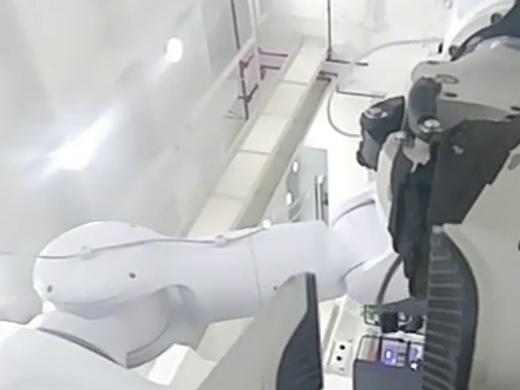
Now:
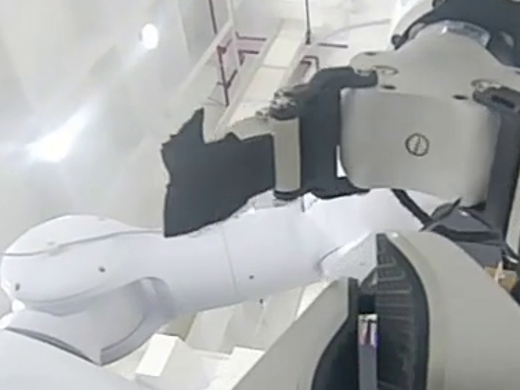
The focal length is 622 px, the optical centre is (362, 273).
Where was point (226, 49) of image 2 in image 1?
[248, 63]
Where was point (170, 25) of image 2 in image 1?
[194, 39]
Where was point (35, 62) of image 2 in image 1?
[62, 72]
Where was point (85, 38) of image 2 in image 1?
[111, 49]
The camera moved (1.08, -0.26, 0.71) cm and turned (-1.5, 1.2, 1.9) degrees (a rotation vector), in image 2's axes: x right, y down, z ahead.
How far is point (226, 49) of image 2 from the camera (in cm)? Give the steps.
Match in image 1: (248, 63)
Lens distortion: small
Corrected for the turn = (248, 63) rotated by (1.5, -1.2, -1.9) degrees = (226, 48)
Shift in y = 48 - 49 = -1 px, too small to triangulate
Depth by eye: about 699.4 cm
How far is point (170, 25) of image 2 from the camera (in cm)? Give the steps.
Match in image 1: (194, 39)
Lens distortion: small
Corrected for the turn = (194, 39) rotated by (1.5, -1.2, -1.9) degrees = (170, 25)
Shift in x = 170 - 170 = 0 px, too small to triangulate
Depth by eye: about 625.2 cm
